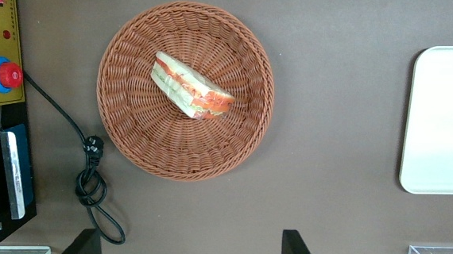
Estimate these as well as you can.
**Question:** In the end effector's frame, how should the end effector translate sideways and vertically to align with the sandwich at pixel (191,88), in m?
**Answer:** left: 0.023 / up: 0.073

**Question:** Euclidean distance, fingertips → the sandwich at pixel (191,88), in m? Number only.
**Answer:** 0.300

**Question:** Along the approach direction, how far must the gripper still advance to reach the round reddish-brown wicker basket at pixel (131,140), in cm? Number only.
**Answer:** 38.2

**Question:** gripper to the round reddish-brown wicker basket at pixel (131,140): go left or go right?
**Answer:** left

